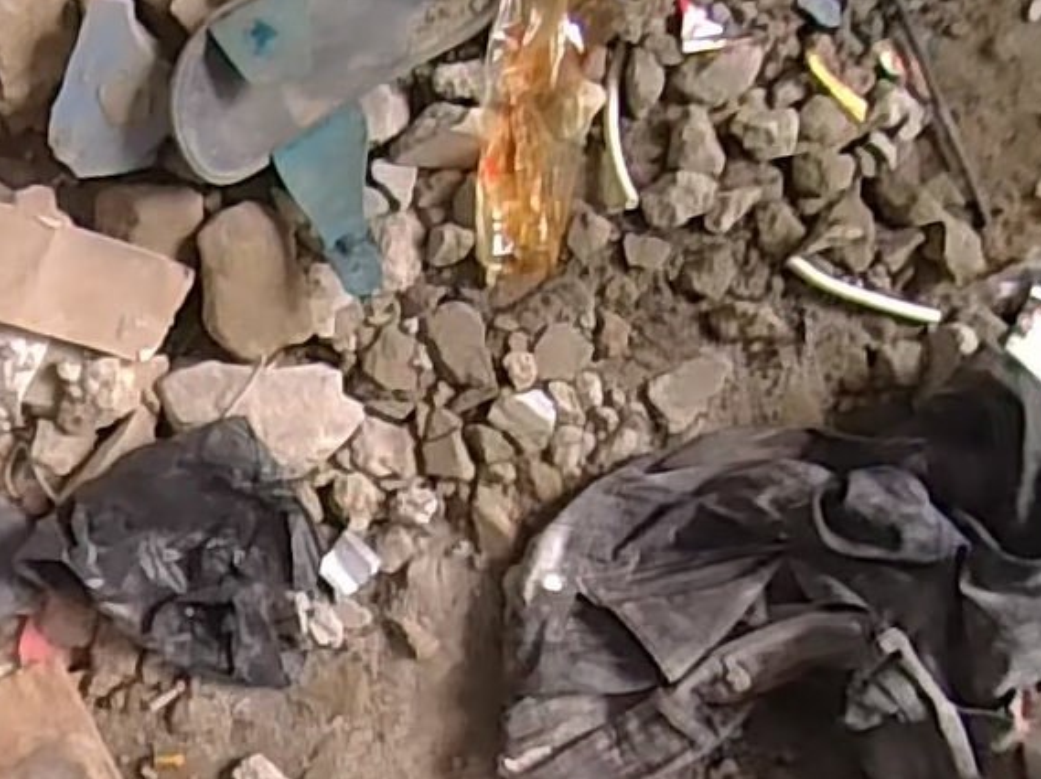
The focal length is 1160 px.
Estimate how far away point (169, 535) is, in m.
0.78
